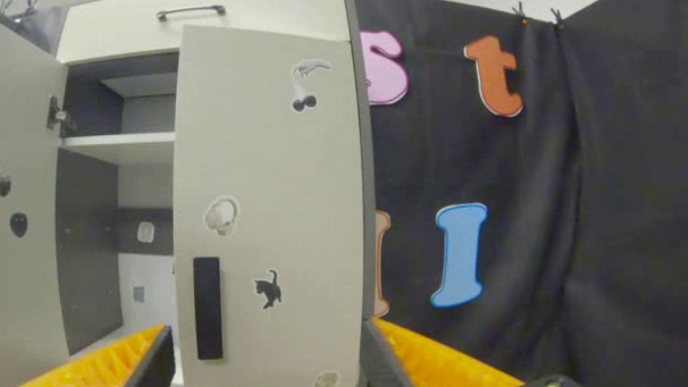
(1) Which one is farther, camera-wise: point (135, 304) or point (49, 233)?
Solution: Point (135, 304).
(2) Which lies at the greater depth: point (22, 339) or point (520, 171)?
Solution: Point (520, 171).
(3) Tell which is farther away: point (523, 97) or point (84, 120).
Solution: Point (523, 97).
